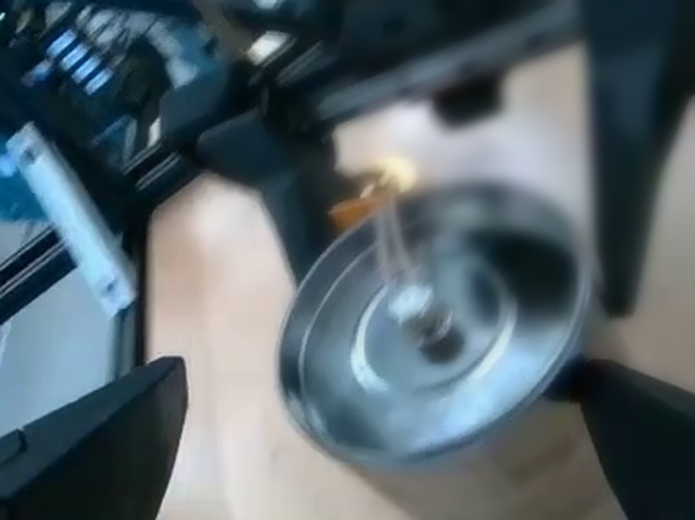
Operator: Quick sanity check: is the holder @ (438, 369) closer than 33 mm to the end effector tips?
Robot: Yes.
